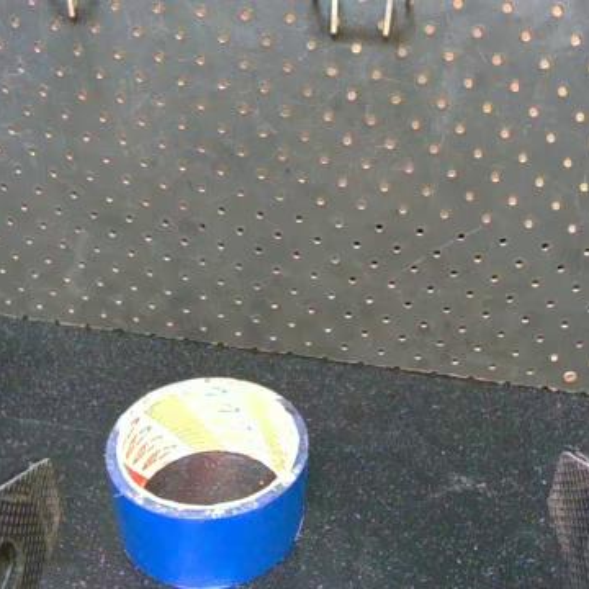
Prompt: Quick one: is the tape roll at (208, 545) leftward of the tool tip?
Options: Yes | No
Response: Yes

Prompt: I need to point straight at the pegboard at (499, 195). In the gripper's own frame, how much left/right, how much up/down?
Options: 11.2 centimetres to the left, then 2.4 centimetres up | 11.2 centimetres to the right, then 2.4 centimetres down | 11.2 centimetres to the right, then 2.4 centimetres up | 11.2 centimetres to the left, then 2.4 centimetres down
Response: 11.2 centimetres to the right, then 2.4 centimetres down

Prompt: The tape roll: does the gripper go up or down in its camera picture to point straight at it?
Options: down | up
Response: down

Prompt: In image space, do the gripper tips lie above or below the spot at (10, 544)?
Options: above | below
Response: above

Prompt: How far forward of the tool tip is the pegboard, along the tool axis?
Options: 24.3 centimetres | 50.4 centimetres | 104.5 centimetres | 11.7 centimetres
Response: 24.3 centimetres

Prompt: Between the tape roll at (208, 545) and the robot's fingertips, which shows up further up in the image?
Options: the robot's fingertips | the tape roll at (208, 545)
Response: the robot's fingertips

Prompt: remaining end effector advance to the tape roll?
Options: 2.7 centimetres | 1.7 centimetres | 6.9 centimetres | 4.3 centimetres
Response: 6.9 centimetres

